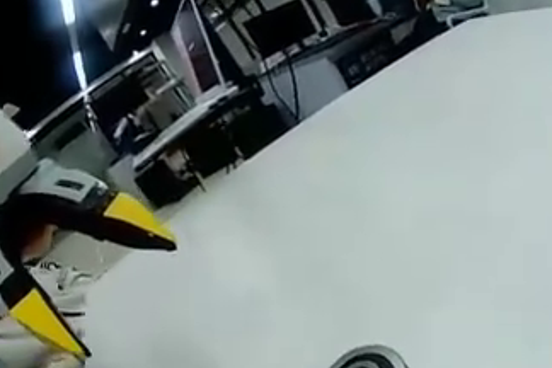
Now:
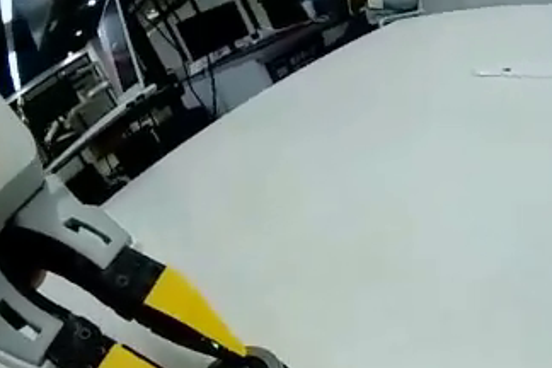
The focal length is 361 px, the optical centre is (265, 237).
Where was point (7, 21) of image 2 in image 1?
[71, 22]
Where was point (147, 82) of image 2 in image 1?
[228, 83]
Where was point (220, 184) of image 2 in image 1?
[318, 190]
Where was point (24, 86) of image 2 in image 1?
[90, 84]
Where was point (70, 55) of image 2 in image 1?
[135, 54]
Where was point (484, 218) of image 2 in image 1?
out of view
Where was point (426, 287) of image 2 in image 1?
[529, 301]
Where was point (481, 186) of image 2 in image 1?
out of view
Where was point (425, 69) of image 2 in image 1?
[506, 76]
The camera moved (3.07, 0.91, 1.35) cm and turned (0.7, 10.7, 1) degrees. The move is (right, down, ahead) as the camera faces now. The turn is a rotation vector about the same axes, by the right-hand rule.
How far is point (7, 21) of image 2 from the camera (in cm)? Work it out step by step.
In image 1: (71, 22)
Lens distortion: too large to triangulate
Depth ≈ 224.3 cm
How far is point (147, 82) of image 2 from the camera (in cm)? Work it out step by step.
In image 1: (228, 83)
Lens distortion: too large to triangulate
Depth ≈ 64.4 cm
